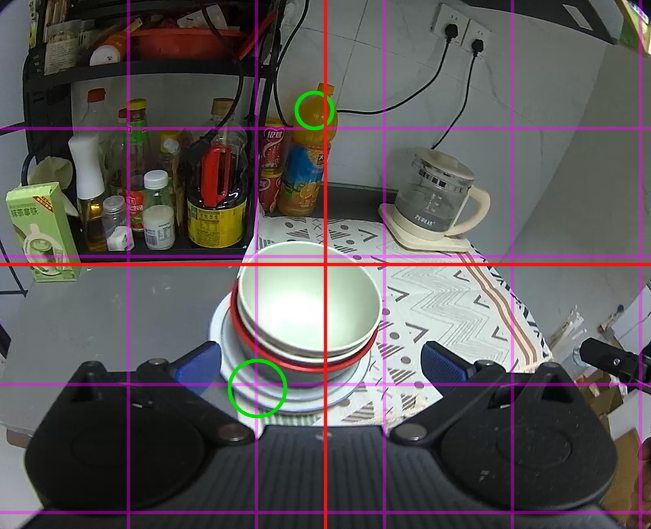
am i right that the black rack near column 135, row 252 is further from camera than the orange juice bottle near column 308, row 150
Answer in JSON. {"estimate": false}
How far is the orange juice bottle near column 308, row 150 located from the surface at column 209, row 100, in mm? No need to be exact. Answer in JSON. {"estimate_mm": 212}
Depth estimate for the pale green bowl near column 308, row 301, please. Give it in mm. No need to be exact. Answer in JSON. {"estimate_mm": 372}
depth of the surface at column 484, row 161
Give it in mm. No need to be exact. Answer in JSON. {"estimate_mm": 767}
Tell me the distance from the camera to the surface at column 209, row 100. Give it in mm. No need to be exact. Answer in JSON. {"estimate_mm": 460}
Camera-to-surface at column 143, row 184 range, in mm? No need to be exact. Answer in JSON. {"estimate_mm": 403}
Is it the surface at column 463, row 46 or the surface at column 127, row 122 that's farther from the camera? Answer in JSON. {"estimate": "surface at column 463, row 46"}
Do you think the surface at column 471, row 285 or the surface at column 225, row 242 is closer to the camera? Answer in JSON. {"estimate": "surface at column 225, row 242"}
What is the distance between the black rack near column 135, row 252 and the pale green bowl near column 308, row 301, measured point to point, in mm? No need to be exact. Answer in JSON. {"estimate_mm": 301}
